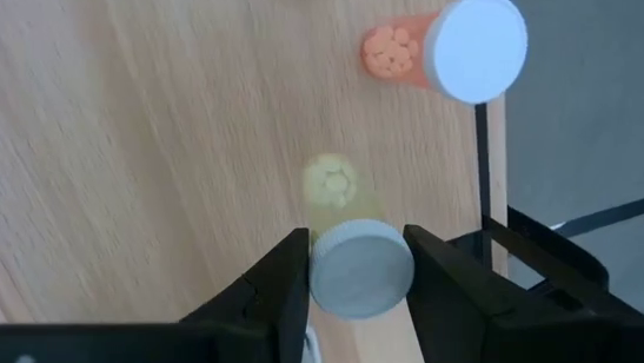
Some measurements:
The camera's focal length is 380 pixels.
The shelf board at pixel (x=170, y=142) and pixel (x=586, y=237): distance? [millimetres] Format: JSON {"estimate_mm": 1134}
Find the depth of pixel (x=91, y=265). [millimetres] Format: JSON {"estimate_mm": 149}
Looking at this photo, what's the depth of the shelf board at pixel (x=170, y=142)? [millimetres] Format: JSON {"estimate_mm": 141}
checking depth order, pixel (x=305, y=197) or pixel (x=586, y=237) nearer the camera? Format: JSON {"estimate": "pixel (x=305, y=197)"}
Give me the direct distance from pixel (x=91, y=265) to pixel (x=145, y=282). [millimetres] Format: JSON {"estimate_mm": 22}
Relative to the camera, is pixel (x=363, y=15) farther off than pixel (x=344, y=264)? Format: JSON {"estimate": true}
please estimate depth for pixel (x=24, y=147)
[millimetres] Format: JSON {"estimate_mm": 130}
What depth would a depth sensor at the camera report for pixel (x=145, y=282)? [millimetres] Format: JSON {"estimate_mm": 157}
